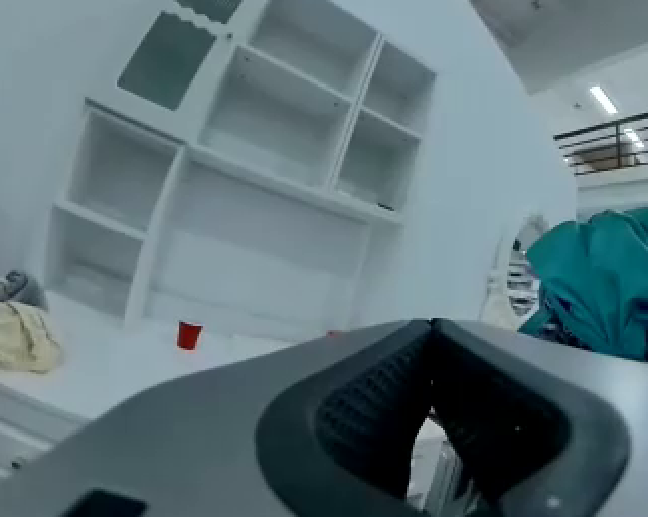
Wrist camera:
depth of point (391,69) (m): 1.1
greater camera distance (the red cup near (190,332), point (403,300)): point (403,300)
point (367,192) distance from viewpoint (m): 1.2
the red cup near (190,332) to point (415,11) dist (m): 1.7
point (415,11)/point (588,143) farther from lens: point (588,143)
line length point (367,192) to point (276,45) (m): 0.7
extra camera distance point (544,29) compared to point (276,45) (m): 2.3
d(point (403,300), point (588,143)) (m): 4.3
